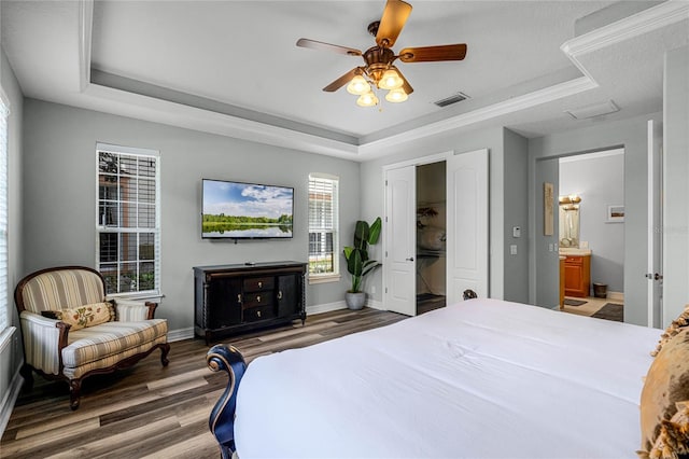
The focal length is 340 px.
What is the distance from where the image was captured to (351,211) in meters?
5.79

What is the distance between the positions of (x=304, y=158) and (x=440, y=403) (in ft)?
14.8

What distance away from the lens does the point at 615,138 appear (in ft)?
12.5

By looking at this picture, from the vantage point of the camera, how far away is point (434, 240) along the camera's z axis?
6.63 m

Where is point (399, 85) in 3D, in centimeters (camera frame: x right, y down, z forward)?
(40, -102, 244)

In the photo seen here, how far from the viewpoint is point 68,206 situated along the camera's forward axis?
337 cm

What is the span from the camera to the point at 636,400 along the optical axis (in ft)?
3.67

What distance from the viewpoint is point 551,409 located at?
1.06m

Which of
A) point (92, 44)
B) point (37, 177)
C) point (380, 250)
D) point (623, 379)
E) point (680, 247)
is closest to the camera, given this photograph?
point (623, 379)

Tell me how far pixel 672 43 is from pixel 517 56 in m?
1.00

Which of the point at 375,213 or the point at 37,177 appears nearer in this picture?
the point at 37,177

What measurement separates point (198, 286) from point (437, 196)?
4599mm

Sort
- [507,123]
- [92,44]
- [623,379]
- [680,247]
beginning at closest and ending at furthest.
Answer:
1. [623,379]
2. [680,247]
3. [92,44]
4. [507,123]

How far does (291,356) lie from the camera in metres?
1.53

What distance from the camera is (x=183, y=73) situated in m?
3.25

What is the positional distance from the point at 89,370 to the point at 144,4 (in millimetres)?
2617

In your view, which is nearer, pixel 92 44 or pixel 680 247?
pixel 680 247

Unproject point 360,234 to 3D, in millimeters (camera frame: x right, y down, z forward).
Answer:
(259, 80, 5684)

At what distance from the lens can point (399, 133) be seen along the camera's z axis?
15.6 feet

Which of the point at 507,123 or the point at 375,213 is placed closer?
the point at 507,123

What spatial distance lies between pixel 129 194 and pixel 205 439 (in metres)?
2.80

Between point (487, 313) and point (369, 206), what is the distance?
3655 millimetres

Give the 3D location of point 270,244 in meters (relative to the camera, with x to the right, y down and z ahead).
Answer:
(-1.04, 0.20, 4.81)
